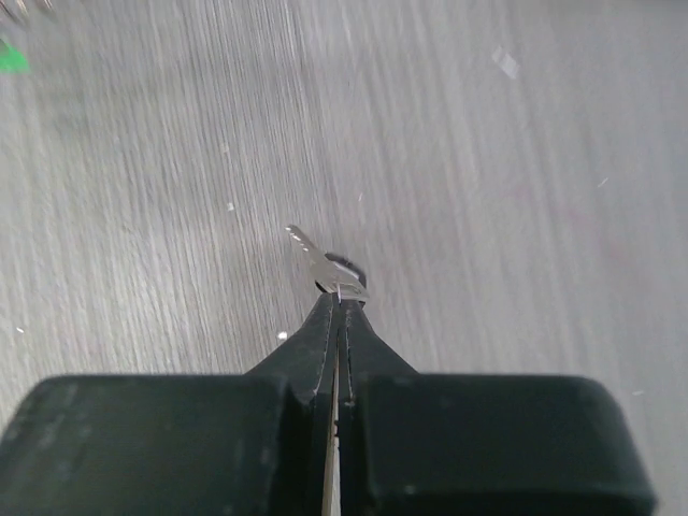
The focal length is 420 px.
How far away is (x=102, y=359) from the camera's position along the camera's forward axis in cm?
22.2

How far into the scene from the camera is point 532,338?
28.3cm

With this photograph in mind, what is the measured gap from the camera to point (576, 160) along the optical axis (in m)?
0.301

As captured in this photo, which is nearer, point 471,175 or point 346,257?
point 346,257

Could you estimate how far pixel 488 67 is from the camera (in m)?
0.290

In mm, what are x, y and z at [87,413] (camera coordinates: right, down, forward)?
(-20, 12, 32)

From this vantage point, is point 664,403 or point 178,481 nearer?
point 178,481

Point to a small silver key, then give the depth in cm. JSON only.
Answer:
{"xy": [320, 261], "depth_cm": 25.3}

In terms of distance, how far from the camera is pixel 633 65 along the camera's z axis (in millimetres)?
320

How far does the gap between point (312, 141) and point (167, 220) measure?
0.097 m

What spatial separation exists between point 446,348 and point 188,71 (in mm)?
229

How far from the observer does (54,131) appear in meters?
0.224

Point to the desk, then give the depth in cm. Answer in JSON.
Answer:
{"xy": [484, 161], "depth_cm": 28.4}

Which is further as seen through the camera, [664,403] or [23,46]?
[664,403]

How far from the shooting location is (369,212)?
0.262 m

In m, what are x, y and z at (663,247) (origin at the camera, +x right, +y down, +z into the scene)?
(0.241, -0.007, 0.315)

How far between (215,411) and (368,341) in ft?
0.229

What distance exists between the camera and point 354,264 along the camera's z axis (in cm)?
25.8

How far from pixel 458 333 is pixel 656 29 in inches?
11.43
